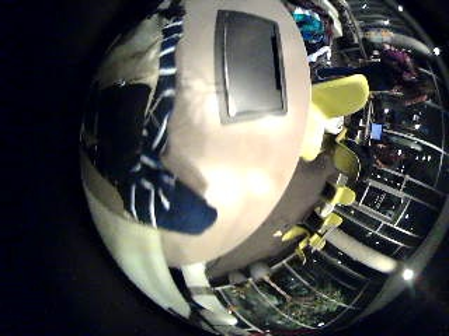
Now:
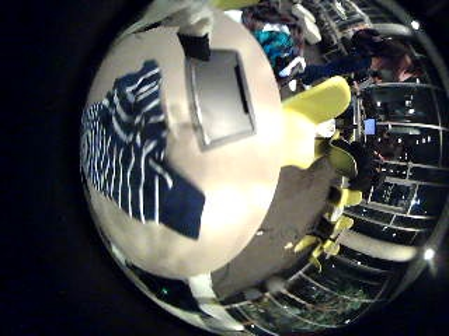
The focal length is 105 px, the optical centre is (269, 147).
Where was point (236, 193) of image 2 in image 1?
[253, 178]
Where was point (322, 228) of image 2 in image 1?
[311, 221]
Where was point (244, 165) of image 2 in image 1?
[267, 147]
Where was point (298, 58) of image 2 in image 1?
[326, 47]
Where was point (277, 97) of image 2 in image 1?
[308, 81]
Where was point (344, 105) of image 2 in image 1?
[359, 105]
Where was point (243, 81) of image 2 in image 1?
[278, 55]
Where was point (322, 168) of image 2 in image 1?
[321, 162]
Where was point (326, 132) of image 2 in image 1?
[334, 128]
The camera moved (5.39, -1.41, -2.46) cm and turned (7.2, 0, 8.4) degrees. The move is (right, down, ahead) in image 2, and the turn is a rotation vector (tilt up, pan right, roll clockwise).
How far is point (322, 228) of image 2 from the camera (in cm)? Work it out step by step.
Same point in image 1: (311, 221)
Lens distortion: too large to triangulate
Estimated depth ≈ 222.4 cm
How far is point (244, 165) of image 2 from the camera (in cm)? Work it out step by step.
Same point in image 1: (267, 147)
Lens distortion: small
With the camera's turn undone = (267, 147) rotated by (-7.2, 0, -8.4) degrees = (268, 161)
Parallax in x = 268 − 244 = 24 px
Pixels from centre = 268 − 269 = -1 px
Depth = (focal length × move right − pixels from centre × move ahead) ÷ parallax = (105 × 5.39 − (-1) × (-2.46)) ÷ 24 = (565.95 − 2.46) ÷ 24 = 563.49 ÷ 24 = 23.5 cm
